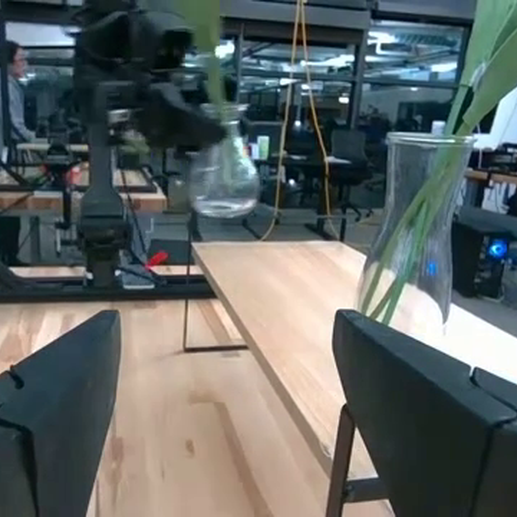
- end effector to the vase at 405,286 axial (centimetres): 14
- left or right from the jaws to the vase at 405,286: right
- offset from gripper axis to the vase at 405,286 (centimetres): 11 right / 5 down
